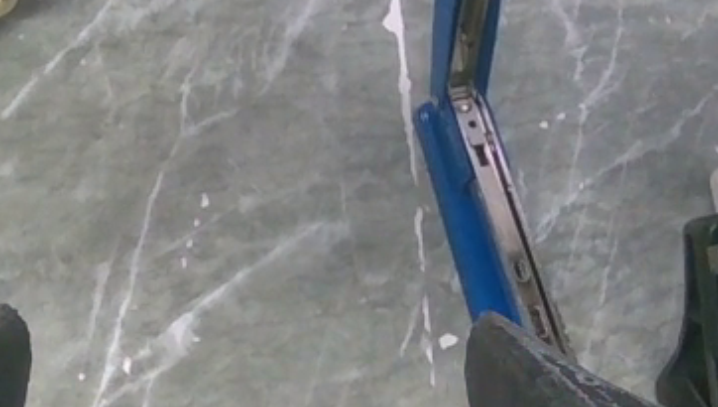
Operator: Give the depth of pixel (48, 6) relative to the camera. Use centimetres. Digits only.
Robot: 40.8
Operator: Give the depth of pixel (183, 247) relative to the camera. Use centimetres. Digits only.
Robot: 38.7
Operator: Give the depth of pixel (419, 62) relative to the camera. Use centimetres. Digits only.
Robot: 43.8
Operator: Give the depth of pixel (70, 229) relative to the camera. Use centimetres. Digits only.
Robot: 37.9
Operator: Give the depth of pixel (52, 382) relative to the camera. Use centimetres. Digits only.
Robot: 35.8
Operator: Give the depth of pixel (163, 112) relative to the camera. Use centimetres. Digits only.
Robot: 40.4
